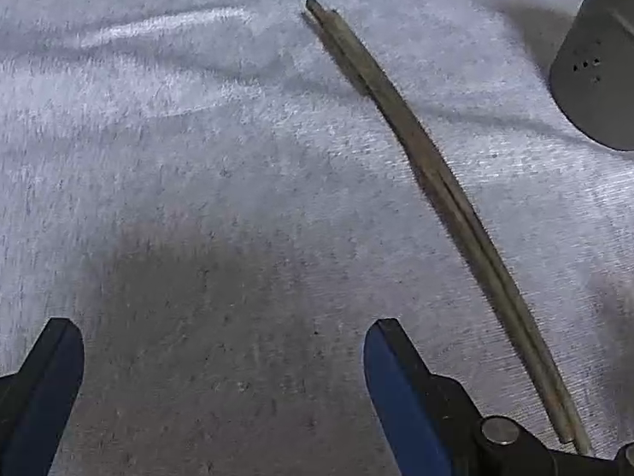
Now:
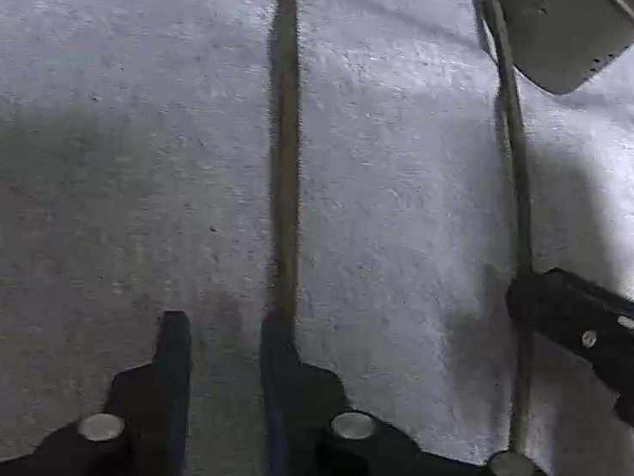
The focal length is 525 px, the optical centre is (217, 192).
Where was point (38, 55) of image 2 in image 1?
[162, 204]
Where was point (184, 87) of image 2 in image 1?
[285, 217]
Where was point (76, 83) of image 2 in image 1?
[196, 224]
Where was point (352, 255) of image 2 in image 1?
[439, 341]
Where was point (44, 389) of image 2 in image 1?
[184, 469]
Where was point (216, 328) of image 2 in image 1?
[324, 414]
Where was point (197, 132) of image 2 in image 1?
[300, 254]
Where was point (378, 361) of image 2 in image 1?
hidden
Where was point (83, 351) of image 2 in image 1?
[215, 439]
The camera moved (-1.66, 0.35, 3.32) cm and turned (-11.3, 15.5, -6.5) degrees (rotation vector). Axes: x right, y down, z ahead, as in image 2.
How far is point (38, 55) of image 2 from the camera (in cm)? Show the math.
In image 1: (162, 204)
Lens distortion: too large to triangulate
Estimated depth ≈ 16.0 cm
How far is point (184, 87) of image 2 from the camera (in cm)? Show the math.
In image 1: (285, 217)
Lens distortion: small
Corrected for the turn = (285, 217) rotated by (11.3, -15.5, 6.5) degrees = (145, 112)
Parallax in x = 145 - 184 = -39 px
Pixels from centre = 145 - 217 = -72 px
Depth = (focal length · move right - pixels from centre · move ahead) / parallax = (525 · (-1.66) - (-72) · 3.32) / (-39) = (-871.5 - (-239.04)) / (-39) = -632.46 / (-39) = 16.2 cm
